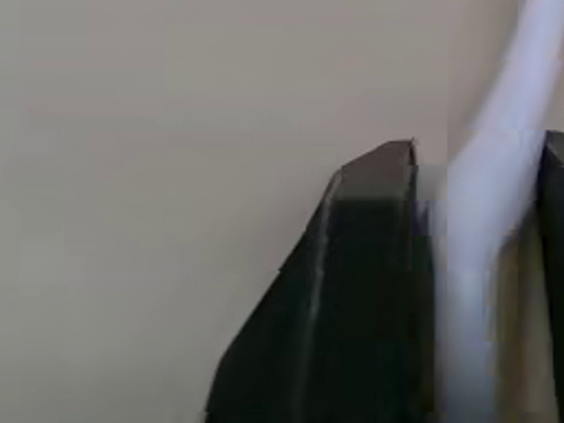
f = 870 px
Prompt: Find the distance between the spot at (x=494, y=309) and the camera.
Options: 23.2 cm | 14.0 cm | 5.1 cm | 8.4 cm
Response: 8.4 cm

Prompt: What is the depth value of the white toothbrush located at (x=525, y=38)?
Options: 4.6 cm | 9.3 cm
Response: 9.3 cm

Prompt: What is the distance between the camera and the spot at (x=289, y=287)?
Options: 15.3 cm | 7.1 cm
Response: 7.1 cm

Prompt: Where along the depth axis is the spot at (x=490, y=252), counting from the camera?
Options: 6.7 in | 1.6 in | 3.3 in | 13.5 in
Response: 3.3 in

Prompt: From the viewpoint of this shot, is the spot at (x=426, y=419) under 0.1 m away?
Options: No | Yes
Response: Yes

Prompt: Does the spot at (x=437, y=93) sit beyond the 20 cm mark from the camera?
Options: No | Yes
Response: No

